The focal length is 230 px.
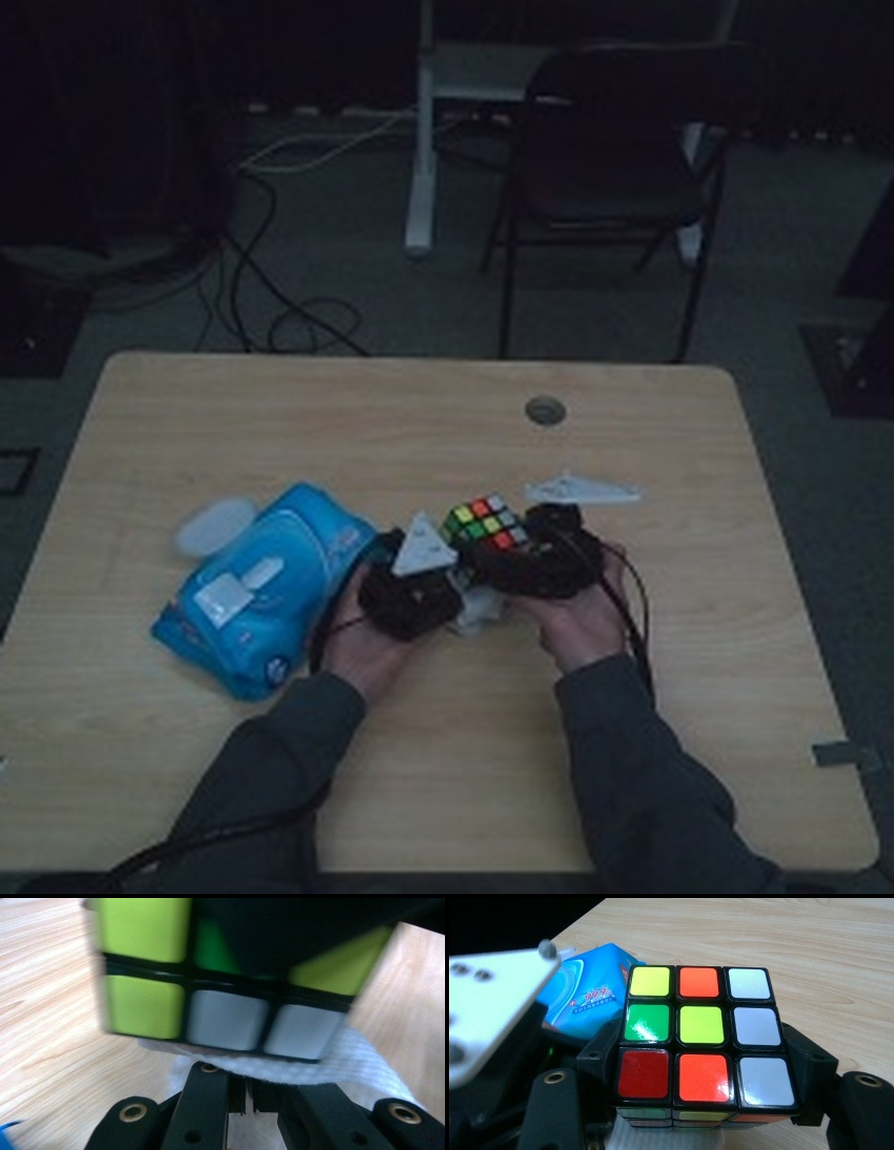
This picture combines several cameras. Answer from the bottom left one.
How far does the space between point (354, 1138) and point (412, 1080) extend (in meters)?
0.129

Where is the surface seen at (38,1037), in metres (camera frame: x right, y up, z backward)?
(-0.120, -0.009, -0.148)

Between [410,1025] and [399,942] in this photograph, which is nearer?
[410,1025]

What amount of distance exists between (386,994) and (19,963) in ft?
1.058

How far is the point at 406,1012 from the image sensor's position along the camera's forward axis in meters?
0.189

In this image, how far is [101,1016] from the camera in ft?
0.533

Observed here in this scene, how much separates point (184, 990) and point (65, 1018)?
155 millimetres

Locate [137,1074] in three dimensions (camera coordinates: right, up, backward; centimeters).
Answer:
(-5.0, -3.0, -13.6)

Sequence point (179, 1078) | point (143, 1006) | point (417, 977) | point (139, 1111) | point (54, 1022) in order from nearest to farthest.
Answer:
point (143, 1006), point (139, 1111), point (179, 1078), point (54, 1022), point (417, 977)

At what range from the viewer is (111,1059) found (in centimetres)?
14.1

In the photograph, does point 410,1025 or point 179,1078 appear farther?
point 410,1025

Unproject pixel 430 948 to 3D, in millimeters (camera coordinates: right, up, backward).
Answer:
(243, 87, -262)

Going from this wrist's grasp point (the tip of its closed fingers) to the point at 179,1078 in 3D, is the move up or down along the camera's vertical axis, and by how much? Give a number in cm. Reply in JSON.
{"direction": "down", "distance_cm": 2.6}

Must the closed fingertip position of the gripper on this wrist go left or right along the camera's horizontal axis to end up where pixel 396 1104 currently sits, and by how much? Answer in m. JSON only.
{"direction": "right", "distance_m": 0.043}

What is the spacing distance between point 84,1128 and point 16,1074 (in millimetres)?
56

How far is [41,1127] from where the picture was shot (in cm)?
11.4

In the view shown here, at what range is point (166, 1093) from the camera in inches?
5.11

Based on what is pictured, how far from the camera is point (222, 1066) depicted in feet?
0.280

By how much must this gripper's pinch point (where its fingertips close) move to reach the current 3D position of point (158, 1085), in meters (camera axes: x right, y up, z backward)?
(-0.047, -0.029, -0.020)

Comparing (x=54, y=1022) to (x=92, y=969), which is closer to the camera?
(x=54, y=1022)

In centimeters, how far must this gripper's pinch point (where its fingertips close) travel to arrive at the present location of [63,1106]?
10.3

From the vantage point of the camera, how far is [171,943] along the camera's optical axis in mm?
38

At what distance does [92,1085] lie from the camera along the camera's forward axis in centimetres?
12.9

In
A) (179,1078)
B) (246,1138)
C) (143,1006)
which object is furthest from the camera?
(179,1078)

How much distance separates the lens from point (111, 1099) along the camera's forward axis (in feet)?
0.410

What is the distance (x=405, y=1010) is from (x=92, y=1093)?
24.2cm

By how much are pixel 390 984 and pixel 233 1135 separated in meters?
0.206
